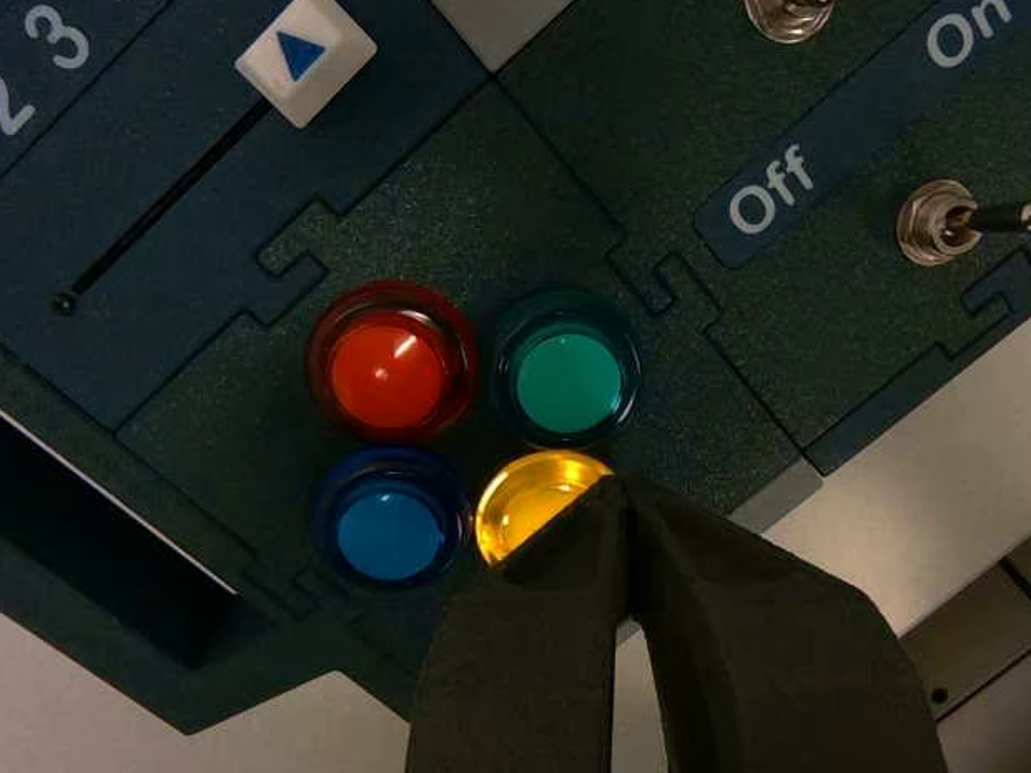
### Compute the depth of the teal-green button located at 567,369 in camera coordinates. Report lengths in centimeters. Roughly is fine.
14 centimetres

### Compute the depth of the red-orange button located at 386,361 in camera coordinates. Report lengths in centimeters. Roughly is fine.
13 centimetres

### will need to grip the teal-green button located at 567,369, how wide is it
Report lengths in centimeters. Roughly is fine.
2 centimetres

